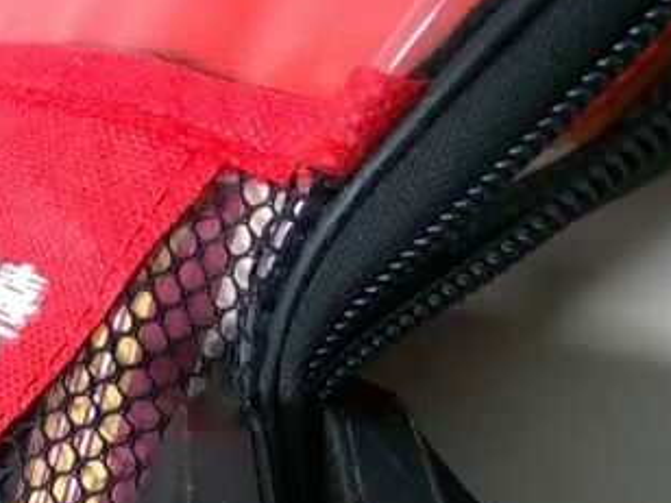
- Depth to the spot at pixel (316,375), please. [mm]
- Roughly 84 millimeters
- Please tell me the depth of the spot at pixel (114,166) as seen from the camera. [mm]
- Roughly 104 millimeters
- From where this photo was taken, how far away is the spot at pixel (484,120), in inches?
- Roughly 3.0 inches
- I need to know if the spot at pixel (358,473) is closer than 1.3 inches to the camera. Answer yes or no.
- No
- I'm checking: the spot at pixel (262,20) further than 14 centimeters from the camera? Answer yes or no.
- No
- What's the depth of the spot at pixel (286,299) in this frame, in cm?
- Roughly 8.5 centimeters
